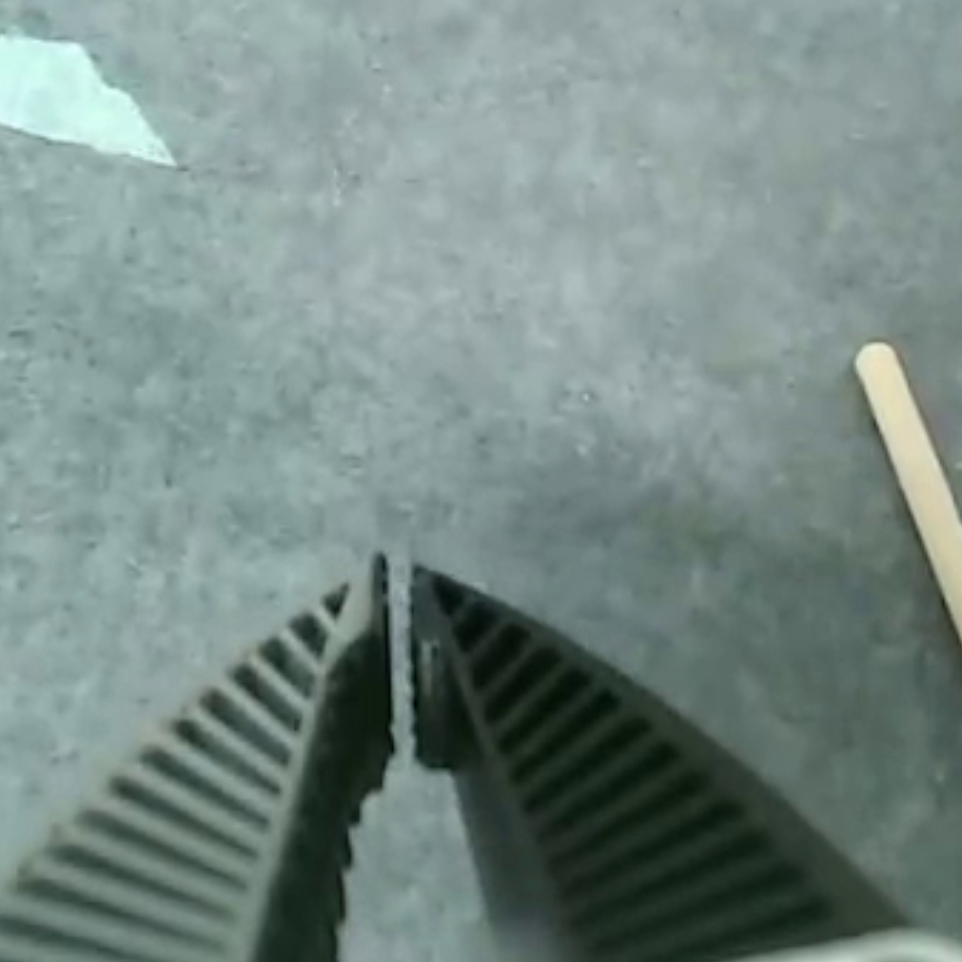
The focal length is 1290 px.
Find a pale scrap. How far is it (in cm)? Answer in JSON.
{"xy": [21, 84], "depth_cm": 16.3}
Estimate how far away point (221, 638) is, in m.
0.153
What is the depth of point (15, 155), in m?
0.161
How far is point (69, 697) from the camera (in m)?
0.151
